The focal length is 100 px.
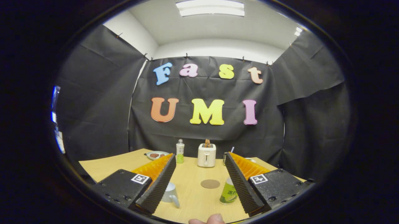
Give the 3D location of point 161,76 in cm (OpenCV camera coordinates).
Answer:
(-49.8, -52.7, 108.6)

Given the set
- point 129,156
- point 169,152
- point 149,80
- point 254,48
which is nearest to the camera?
point 129,156

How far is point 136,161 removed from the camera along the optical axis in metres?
0.522

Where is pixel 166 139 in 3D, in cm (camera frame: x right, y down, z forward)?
(-34.8, 29.5, 92.4)

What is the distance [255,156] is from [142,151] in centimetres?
112.5

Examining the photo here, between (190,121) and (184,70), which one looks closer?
(190,121)

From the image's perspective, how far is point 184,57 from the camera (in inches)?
45.34

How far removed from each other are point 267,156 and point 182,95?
120.2 centimetres

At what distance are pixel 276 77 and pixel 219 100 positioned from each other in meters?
0.910

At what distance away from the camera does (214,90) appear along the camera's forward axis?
1032 mm

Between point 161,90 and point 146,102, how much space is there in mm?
238

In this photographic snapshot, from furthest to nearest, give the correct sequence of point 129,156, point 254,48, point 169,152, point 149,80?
point 254,48 → point 149,80 → point 169,152 → point 129,156

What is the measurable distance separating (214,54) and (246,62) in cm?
51.7

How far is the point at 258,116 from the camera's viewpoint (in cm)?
93.0

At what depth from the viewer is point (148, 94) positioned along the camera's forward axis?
1.033 m

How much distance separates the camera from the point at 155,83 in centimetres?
107.0

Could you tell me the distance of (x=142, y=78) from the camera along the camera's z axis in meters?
1.068

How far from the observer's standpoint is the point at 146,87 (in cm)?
105.0

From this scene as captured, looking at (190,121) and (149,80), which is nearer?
(190,121)

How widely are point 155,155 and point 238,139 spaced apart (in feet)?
2.510

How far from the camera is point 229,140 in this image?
0.905m

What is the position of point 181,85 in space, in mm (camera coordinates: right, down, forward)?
(-226, -363, 1056)
